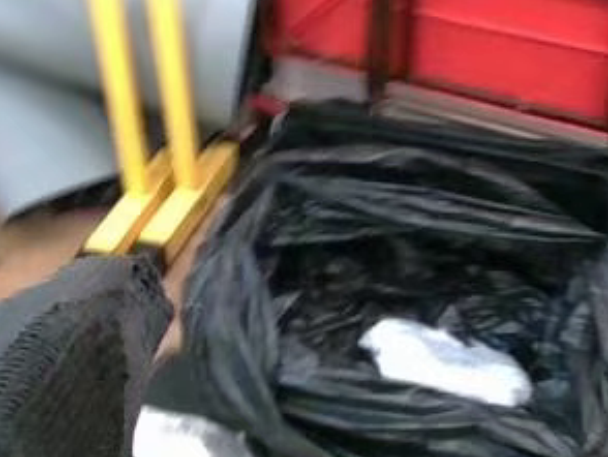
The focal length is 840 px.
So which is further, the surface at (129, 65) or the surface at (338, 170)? surface at (129, 65)
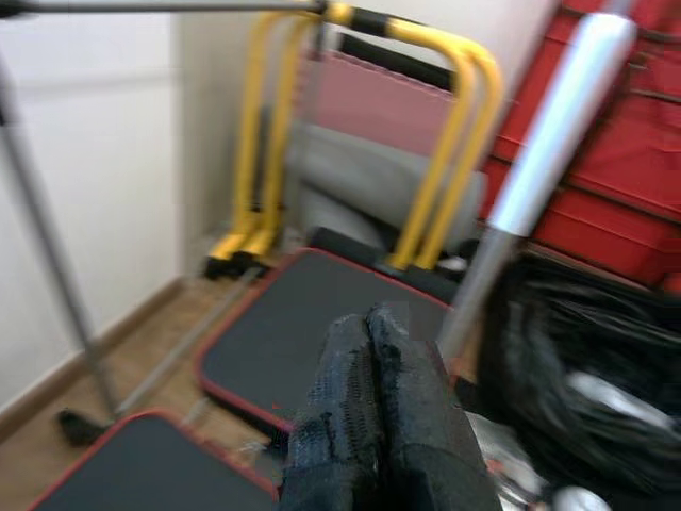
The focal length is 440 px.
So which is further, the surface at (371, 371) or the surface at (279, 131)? surface at (279, 131)
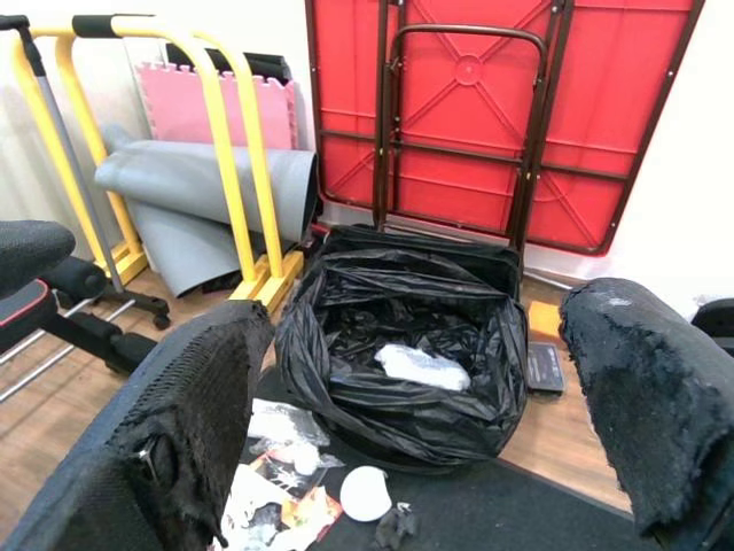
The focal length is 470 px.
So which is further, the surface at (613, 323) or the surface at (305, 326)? surface at (305, 326)
